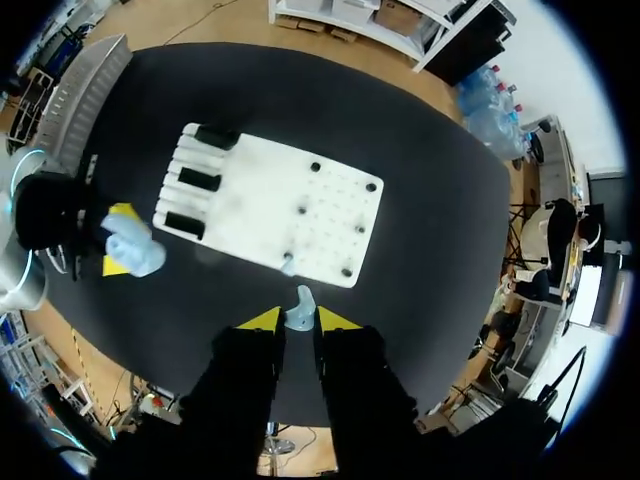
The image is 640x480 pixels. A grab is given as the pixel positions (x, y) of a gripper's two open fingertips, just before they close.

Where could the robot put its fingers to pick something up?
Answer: [[186, 240], [194, 209]]

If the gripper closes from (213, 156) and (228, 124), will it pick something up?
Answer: Yes

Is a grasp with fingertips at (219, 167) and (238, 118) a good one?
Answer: Yes

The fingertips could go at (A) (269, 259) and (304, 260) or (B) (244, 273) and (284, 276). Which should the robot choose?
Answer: A

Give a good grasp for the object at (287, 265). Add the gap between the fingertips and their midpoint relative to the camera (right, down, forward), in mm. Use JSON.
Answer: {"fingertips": [[265, 264], [308, 264]], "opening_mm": 55, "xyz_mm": [-25, 39, 263]}

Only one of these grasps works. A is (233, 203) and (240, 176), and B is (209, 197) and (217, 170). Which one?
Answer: B

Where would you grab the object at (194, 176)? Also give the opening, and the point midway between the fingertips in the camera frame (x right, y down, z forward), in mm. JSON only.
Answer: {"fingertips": [[199, 197], [209, 166]], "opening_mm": 42, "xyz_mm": [-130, -65, 241]}

